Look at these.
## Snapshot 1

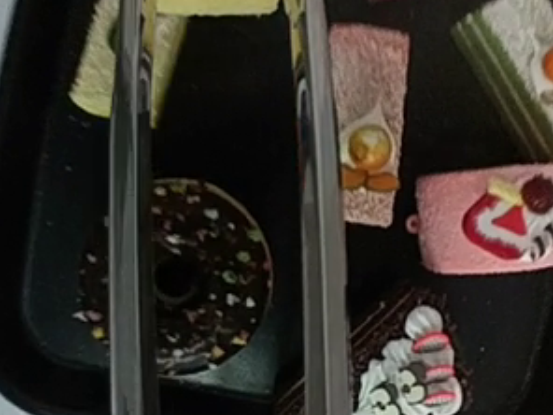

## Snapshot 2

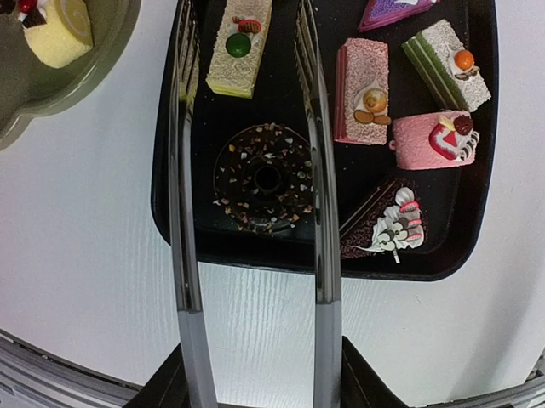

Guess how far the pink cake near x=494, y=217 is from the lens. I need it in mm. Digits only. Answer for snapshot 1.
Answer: 190
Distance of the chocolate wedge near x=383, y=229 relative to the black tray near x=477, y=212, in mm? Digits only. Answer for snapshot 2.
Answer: 89
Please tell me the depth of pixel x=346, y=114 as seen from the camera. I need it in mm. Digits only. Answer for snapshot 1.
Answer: 208
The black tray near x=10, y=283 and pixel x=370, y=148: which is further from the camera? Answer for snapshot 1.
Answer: black tray near x=10, y=283
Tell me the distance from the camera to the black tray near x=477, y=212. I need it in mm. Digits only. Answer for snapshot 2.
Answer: 183
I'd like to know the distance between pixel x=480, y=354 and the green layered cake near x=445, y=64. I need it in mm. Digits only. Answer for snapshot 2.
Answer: 301
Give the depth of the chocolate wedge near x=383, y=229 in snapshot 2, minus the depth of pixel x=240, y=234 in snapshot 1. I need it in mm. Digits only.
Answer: -39
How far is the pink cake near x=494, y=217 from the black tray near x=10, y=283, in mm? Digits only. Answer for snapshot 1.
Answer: 172
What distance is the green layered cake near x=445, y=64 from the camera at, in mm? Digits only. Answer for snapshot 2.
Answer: 153
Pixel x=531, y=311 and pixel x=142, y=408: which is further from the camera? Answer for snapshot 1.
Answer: pixel x=531, y=311
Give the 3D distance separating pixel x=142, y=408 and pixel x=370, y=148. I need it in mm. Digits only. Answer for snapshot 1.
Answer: 133
